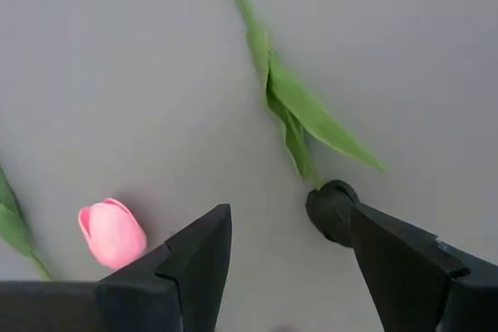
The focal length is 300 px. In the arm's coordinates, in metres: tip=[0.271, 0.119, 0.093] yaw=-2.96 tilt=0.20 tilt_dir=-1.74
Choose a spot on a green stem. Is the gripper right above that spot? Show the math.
Green stem: pixel (38, 264)
Spot straight below the gripper: (266, 174)
Offset right in the picture ≈ -0.158 m
Offset up in the picture ≈ -0.061 m
Picture right, in the arm's axes = (cos(yaw), sin(yaw)) = (cos(-2.96), sin(-2.96)) = (-0.984, -0.181)
Picture up, in the arm's axes = (-sin(yaw), cos(yaw)) = (0.181, -0.984)
Move = offset right × picture right + offset up × picture up = -0.158 × (-0.984, -0.181) + (-0.061) × (0.181, -0.984) = (0.144, 0.089) m
Goal = tip + move = (0.271, 0.119) + (0.144, 0.089) = (0.415, 0.208) m
Length of the move = √(0.144² + 0.089²) = 0.169 m
Lined up (within 0.02 m)? 0.169 ≥ 0.02, so no
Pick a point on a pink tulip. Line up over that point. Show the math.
Pink tulip: pixel (112, 230)
Spot straight below the gripper: (266, 174)
Offset right in the picture ≈ -0.098 m
Offset up in the picture ≈ -0.031 m
Picture right, in the arm's axes = (cos(yaw), sin(yaw)) = (cos(-2.96), sin(-2.96)) = (-0.984, -0.181)
Picture up, in the arm's axes = (-sin(yaw), cos(yaw)) = (0.181, -0.984)
Move = offset right × picture right + offset up × picture up = -0.098 × (-0.984, -0.181) + (-0.031) × (0.181, -0.984) = (0.091, 0.048) m
Goal = tip + move = (0.271, 0.119) + (0.091, 0.048) = (0.362, 0.167) m
Length of the move = √(0.091² + 0.048²) = 0.103 m
Already lined up (within 0.02 m)? 0.103 ≥ 0.02, so no
